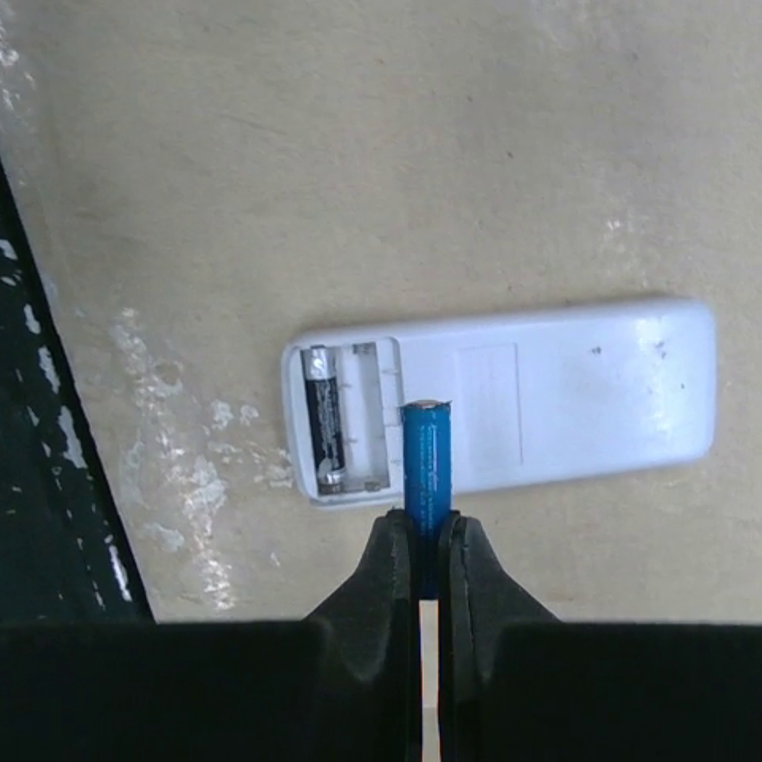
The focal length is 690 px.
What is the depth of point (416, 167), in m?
0.20
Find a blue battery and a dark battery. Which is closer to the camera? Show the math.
Blue battery: pixel (427, 464), depth ≈ 14.1 cm
Dark battery: pixel (319, 357), depth ≈ 19.9 cm
Comparison: 14.1 < 19.9
Closer to the camera: blue battery
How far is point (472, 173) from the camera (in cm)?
20.8
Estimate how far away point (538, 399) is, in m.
0.21
